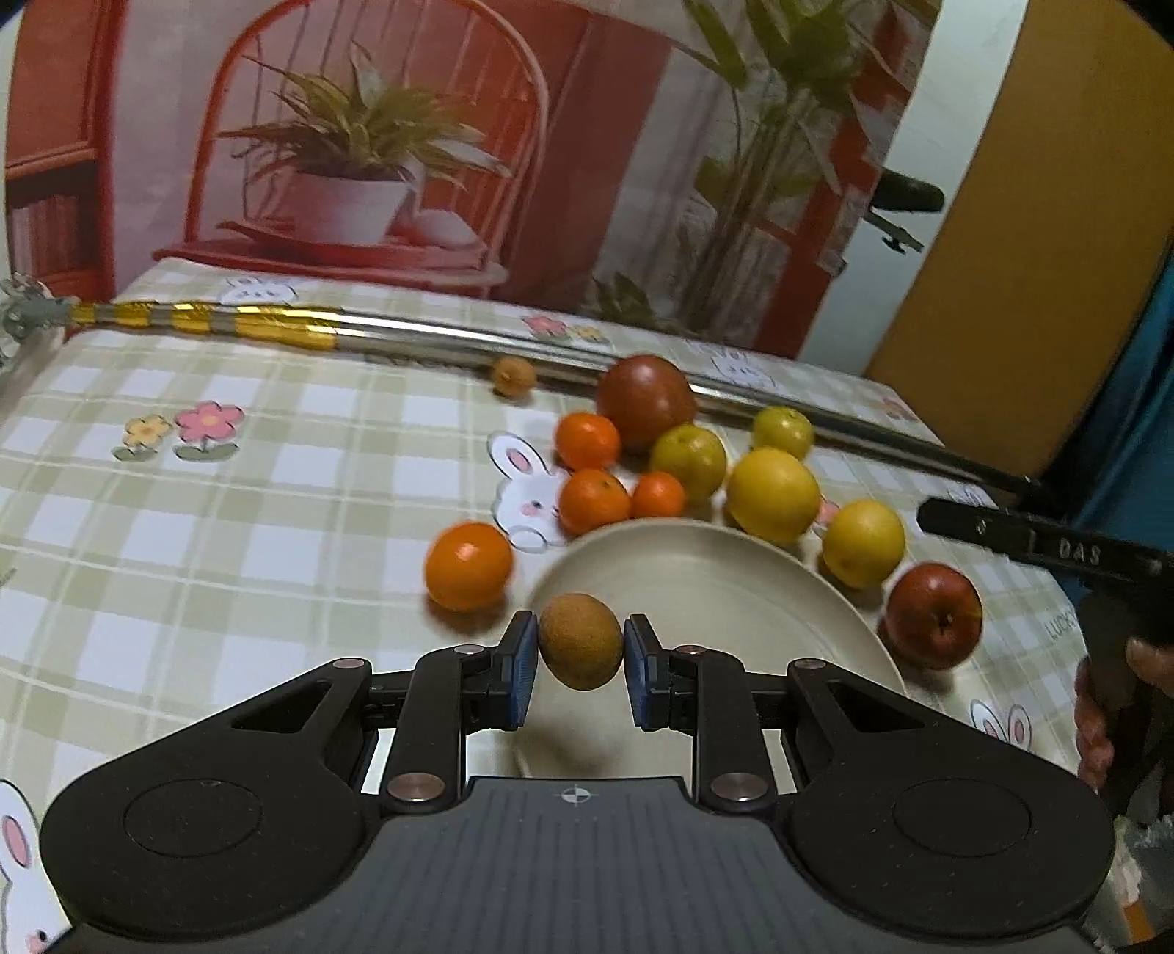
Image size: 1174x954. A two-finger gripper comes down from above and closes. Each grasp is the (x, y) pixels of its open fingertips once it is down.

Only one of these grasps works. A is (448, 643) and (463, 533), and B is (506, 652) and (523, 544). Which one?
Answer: A

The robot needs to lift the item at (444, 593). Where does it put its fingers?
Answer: [[404, 632], [531, 560]]

